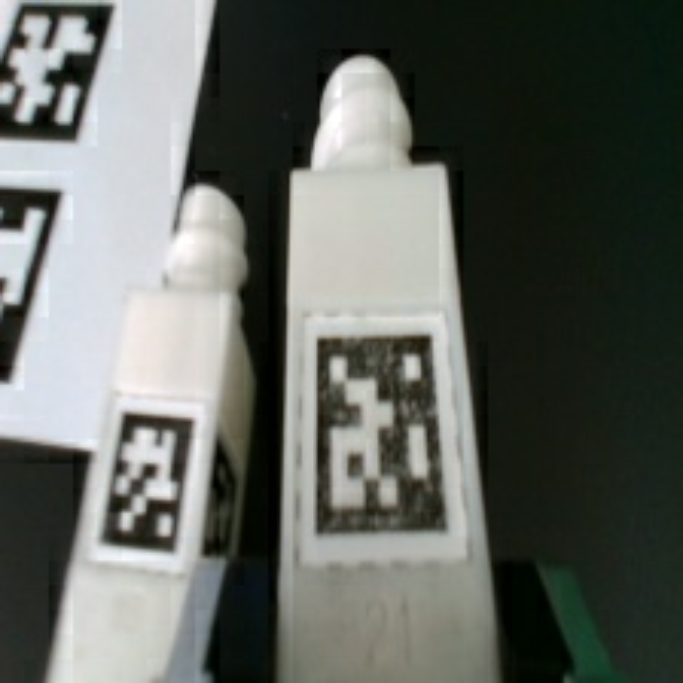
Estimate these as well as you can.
Prompt: Depth to the spot at pixel column 10, row 117, please.
[1] 8 inches
[2] 5 inches
Response: 1

Prompt: Depth to the spot at pixel column 303, row 92, please.
[1] 4 inches
[2] 8 inches
Response: 2

Prompt: Depth to the spot at pixel column 28, row 303, please.
[1] 7 inches
[2] 3 inches
[3] 5 inches
Response: 1

Prompt: Depth to the spot at pixel column 71, row 519, please.
[1] 6 inches
[2] 3 inches
Response: 1

Prompt: Depth to the spot at pixel column 660, row 211, please.
[1] 4 inches
[2] 7 inches
Response: 2

Prompt: Depth to the spot at pixel column 477, row 211, please.
[1] 4 inches
[2] 7 inches
Response: 2

Prompt: Compute the depth of the spot at pixel column 208, row 529 in camera coordinates.
[1] 3 inches
[2] 5 inches
[3] 2 inches
Response: 2

Prompt: Any idea how far the spot at pixel column 208, row 529 is from the spot at pixel column 10, row 117?
[1] 6 inches
[2] 10 inches
Response: 1

